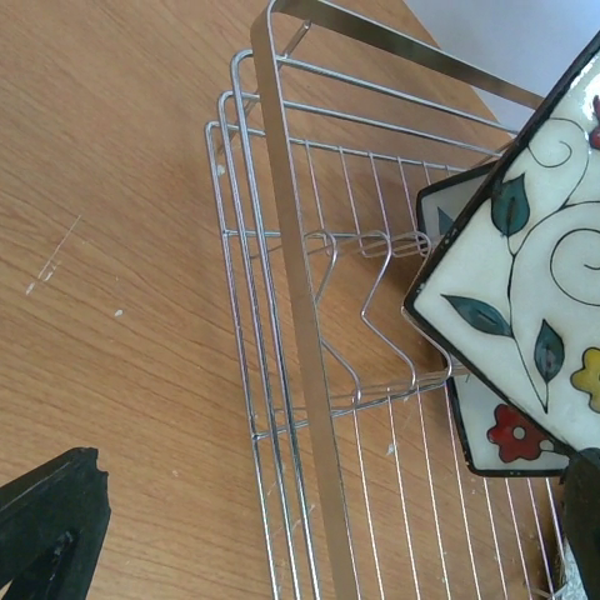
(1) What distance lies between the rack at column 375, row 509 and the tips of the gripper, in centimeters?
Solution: 25.8 cm
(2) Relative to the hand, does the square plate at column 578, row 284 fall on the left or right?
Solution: Right
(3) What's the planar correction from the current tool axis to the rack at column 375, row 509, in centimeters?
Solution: Right by 2.8 cm, down by 19.3 cm
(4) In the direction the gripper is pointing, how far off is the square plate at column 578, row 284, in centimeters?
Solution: 13.9 cm
